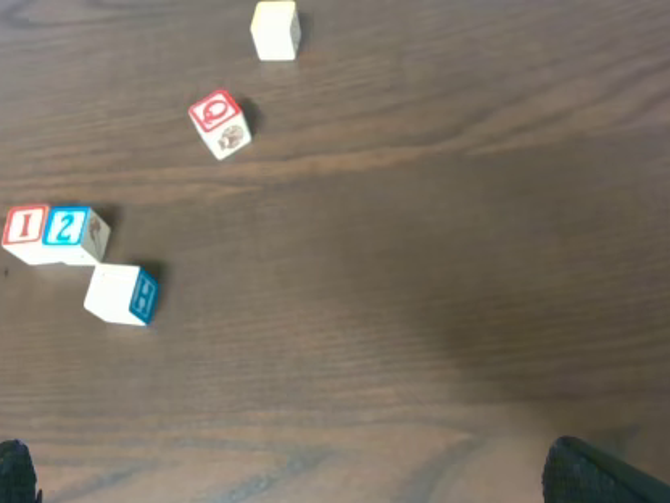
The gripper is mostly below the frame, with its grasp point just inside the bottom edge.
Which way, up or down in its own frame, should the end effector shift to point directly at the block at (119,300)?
down
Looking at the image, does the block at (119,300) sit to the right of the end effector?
no
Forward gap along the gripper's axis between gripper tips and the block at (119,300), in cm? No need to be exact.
about 21 cm
